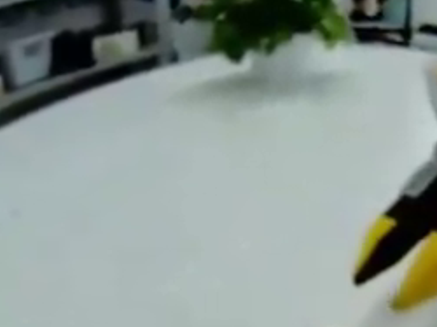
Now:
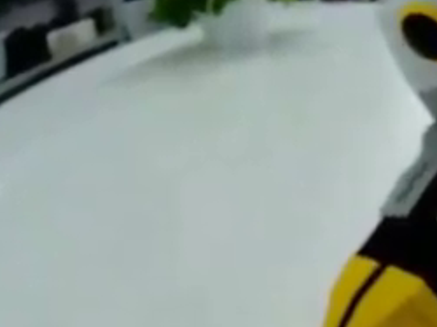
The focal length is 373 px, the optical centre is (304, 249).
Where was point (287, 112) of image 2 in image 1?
[329, 152]
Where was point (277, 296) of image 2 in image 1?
[324, 280]
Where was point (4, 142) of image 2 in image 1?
[70, 140]
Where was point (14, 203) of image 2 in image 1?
[97, 194]
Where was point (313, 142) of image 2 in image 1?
[350, 179]
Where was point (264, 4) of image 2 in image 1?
[311, 48]
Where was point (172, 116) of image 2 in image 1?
[233, 142]
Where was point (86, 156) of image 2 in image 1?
[160, 165]
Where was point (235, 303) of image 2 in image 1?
[295, 282]
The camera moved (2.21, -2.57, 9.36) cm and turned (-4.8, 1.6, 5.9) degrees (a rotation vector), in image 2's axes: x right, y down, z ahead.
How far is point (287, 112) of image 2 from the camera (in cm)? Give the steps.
In image 1: (329, 152)
Lens distortion: too large to triangulate
Depth by eye ≈ 37.5 cm
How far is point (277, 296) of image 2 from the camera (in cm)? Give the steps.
In image 1: (324, 280)
Lens distortion: small
With the camera's turn undone = (324, 280) rotated by (4.8, -1.6, -5.9) degrees = (315, 247)
Shift in y = 247 - 296 = -49 px
Pixels from centre = 247 - 249 = -2 px
Depth = (focal length * move down - pixels from centre * move ahead) / shift = (373 * (-2.57) - (-2) * 9.36) / (-49) = (-958.61 - (-18.72)) / (-49) = -939.89 / (-49) = 19.2 cm
